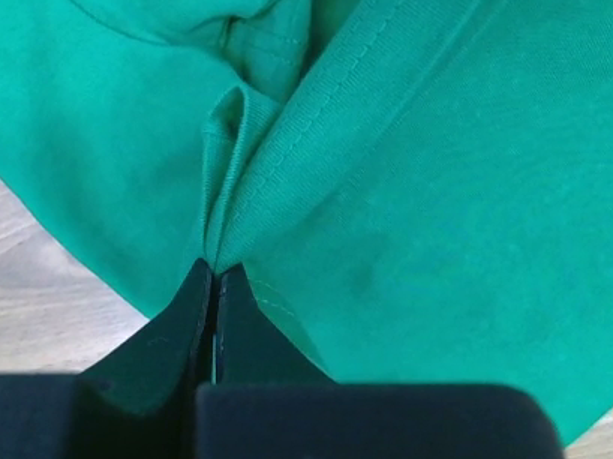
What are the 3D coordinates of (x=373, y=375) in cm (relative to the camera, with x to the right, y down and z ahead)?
(2.4, 5.4, 22.2)

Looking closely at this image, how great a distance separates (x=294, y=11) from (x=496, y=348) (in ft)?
0.451

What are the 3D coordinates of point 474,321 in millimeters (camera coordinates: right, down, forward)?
(59, 33, 218)

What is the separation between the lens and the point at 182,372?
0.260 feet

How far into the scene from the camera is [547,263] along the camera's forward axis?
0.212m

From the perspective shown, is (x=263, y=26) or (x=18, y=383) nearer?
(x=18, y=383)

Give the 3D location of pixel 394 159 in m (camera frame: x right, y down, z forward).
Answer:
(0.029, -0.023, 0.199)

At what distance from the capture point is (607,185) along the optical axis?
0.206m

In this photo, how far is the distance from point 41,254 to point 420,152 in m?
0.142

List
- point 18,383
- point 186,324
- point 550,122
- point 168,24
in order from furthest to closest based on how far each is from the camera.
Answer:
point 550,122 → point 168,24 → point 186,324 → point 18,383

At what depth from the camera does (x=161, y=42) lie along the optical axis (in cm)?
18.3

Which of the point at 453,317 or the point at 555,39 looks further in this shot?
the point at 453,317

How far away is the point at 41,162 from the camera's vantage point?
19.3cm

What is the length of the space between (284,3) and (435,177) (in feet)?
0.250

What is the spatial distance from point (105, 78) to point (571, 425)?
0.207 metres

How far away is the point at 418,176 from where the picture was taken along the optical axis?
20.2 cm

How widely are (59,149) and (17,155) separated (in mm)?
15

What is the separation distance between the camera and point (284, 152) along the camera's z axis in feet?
0.454

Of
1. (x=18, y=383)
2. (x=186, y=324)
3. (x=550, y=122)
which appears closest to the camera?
(x=18, y=383)

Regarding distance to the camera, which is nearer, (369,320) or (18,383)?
(18,383)

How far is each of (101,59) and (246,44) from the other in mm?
48

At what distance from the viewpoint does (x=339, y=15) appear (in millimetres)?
189

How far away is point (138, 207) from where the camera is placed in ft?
0.649
